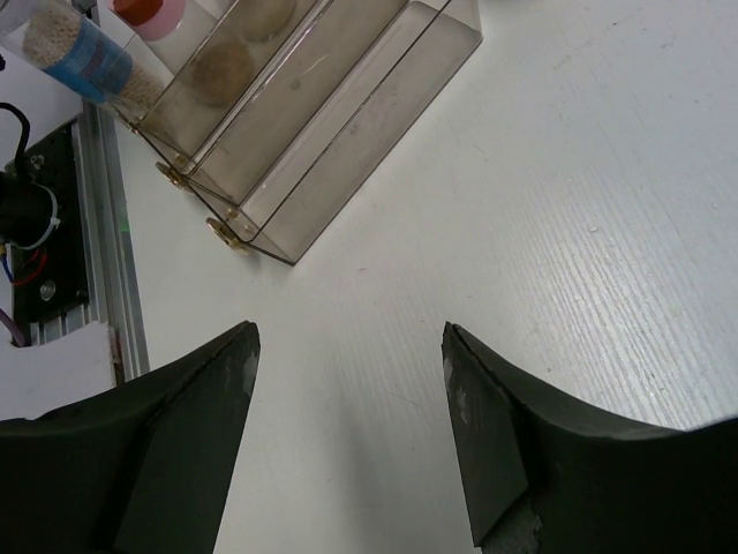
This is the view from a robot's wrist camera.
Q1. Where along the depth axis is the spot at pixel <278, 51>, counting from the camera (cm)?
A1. 39.9

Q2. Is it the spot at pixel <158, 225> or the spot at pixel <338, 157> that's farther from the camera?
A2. spot at pixel <158, 225>

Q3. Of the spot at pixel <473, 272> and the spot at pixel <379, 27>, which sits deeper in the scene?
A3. spot at pixel <379, 27>

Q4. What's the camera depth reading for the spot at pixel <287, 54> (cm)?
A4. 31.9

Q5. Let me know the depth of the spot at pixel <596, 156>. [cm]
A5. 28.4

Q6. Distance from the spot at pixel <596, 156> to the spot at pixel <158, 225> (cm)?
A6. 36.0

